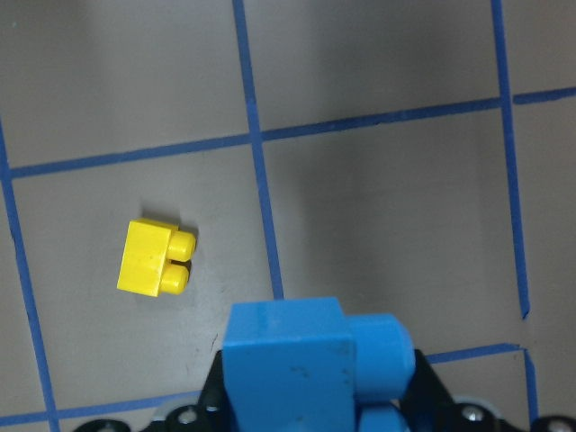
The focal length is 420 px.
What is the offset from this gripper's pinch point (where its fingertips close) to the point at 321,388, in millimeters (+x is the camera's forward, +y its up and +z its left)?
(-41, 9, 4)

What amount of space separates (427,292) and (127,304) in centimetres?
29.4

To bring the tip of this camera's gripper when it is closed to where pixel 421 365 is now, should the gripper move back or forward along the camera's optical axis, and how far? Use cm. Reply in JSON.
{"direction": "back", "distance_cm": 2.2}

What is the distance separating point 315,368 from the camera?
0.118 m

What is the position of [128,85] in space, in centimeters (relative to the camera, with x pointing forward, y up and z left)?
(39.0, 12.4, 15.2)

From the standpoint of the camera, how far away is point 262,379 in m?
0.118

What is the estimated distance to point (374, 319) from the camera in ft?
0.458

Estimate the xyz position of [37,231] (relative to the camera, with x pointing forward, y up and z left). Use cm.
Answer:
(39.8, -1.3, 24.2)

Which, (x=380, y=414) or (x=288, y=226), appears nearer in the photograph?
(x=380, y=414)

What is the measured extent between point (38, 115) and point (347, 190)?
0.983 feet

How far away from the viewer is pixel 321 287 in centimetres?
40.9

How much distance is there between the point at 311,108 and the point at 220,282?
18.8cm

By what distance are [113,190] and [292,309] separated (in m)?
0.315

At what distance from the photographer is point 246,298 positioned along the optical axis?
40.8cm

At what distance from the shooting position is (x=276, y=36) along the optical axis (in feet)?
1.277

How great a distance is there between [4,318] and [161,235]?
0.183 meters

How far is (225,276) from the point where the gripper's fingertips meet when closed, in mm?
257

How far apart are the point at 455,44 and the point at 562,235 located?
0.213m

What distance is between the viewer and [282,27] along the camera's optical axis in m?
0.389

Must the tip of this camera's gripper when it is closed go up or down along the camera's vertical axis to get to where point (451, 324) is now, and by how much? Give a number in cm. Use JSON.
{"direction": "down", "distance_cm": 4.9}

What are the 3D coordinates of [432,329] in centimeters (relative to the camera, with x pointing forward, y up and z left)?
(41.4, -11.1, -14.1)

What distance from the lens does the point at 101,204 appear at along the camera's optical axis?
39.8cm

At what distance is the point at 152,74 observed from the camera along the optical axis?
15.34 inches

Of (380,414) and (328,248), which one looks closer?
(380,414)

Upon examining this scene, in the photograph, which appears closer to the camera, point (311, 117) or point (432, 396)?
point (432, 396)
